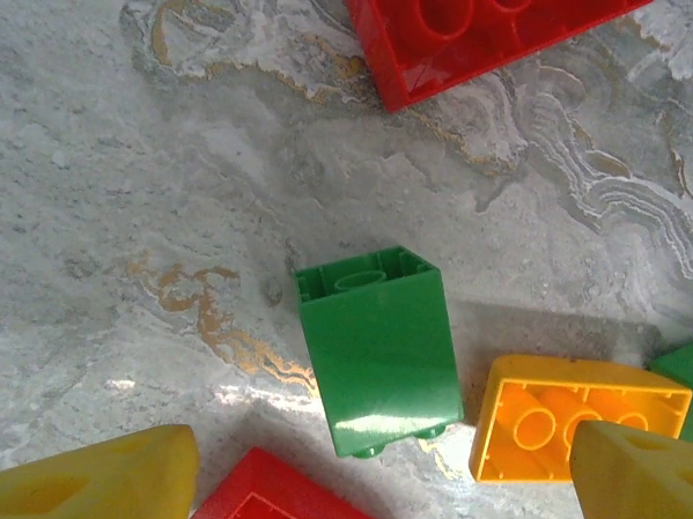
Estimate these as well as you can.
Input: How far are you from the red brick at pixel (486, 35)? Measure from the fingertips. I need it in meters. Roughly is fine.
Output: 0.09
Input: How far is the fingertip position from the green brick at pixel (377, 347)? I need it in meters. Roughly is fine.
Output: 0.02
